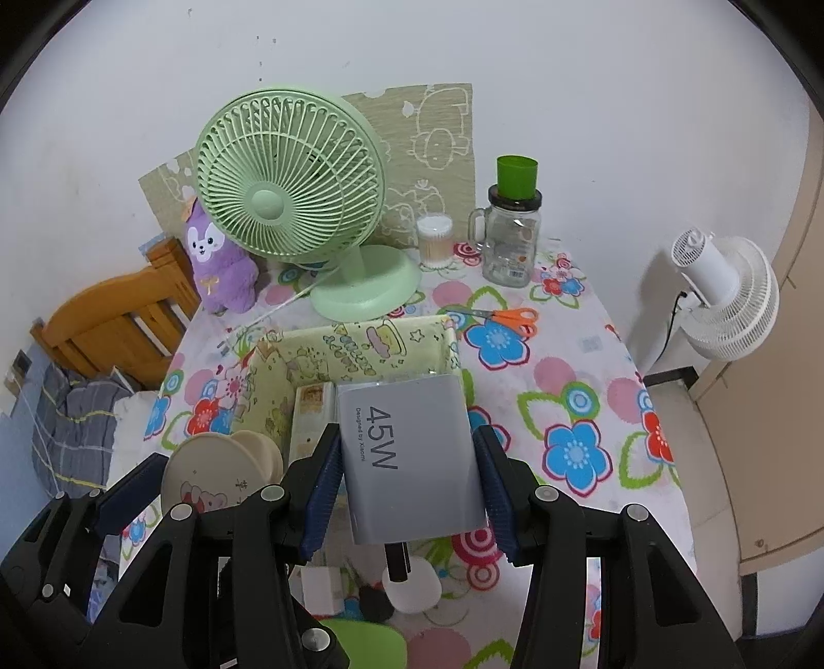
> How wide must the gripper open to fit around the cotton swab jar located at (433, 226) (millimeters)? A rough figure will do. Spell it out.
fifty-two millimetres
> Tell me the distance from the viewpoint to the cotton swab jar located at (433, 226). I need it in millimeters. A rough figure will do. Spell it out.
four hundred forty-five millimetres
